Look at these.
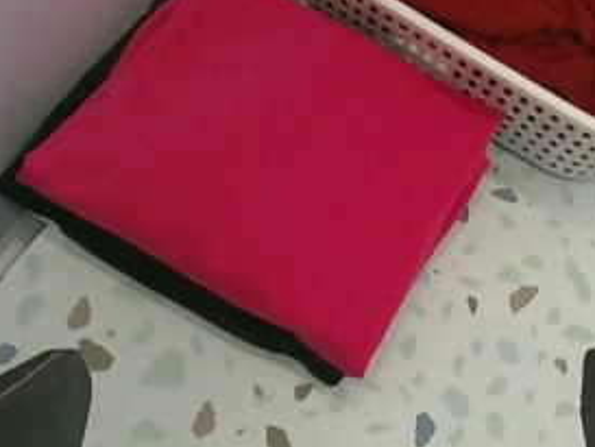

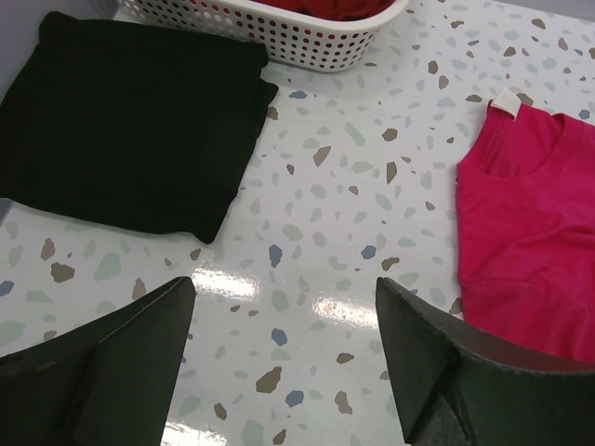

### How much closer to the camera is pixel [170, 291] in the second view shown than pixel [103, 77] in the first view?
43.0 cm

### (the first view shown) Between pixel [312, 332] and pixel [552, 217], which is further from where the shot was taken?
pixel [552, 217]

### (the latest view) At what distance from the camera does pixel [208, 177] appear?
33.9 cm

